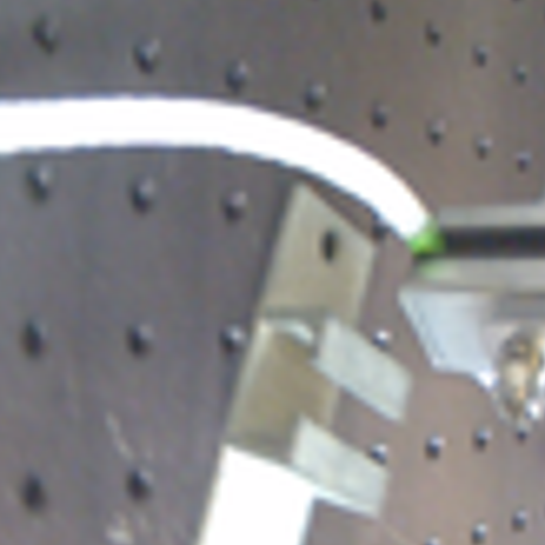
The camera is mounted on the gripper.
Please report the distance between the lens and the fixture at pixel (302, 441). No need to be exact.
Answer:
approximately 149 millimetres
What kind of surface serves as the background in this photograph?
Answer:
The background is a greyish panel with rows of small, evenly spaced holes.
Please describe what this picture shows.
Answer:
A thick white cable-like item curves across a perforated panel to a green-tipped end beside a metallic part at the right, with a metal bracket-like piece below it.
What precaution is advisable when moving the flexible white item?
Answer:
Avoid bending it sharply.
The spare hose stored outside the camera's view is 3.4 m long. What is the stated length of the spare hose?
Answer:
The spare hose is stated to be 3.4 m long.
How much distance separates the camera from the surface at (229, 328)? No need to be exact.
Answer:
approximately 173 millimetres
